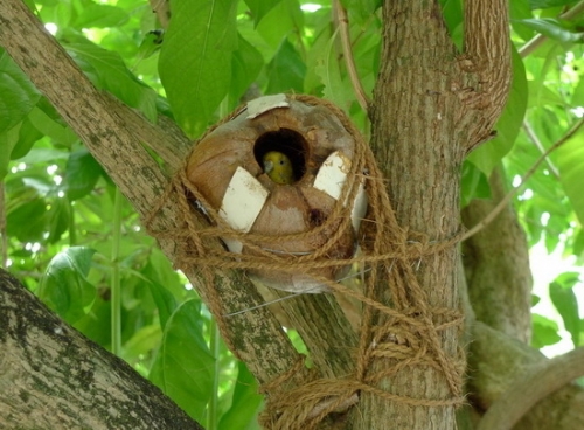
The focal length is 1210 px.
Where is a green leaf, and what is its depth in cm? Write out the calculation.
Pixel: (505, 122)
Edges: (486, 174), (522, 61)
Span in pixels = sqrt((522 - 486)**2 + (174 - 61)**2) = 119 px
Real span ~ 10.2 cm
Depth = focal length * real span / span in pixels = 1210 * 10.2 / 119 = 103.7 cm
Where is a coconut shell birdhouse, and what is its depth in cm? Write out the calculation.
Pixel: (283, 188)
Edges: (248, 104), (325, 289)
Span in pixels = sqrt((325 - 248)**2 + (289 - 104)**2) = 200 px
Real span ~ 13.7 cm
Depth = focal length * real span / span in pixels = 1210 * 13.7 / 200 = 82.9 cm
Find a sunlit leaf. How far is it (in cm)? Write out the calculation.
Pixel: (185, 361)
Edges: (181, 305), (193, 417)
Span in pixels = sqrt((193 - 181)**2 + (417 - 305)**2) = 113 px
Real span ~ 9.7 cm
Depth = focal length * real span / span in pixels = 1210 * 9.7 / 113 = 103.9 cm
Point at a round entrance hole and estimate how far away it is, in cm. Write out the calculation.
Pixel: (283, 146)
Edges: (257, 138), (305, 159)
Span in pixels = sqrt((305 - 257)**2 + (159 - 138)**2) = 52 px
Real span ~ 3.7 cm
Depth = focal length * real span / span in pixels = 1210 * 3.7 / 52 = 86.1 cm
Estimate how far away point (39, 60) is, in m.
0.867
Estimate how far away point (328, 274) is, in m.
0.839
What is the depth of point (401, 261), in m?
0.841
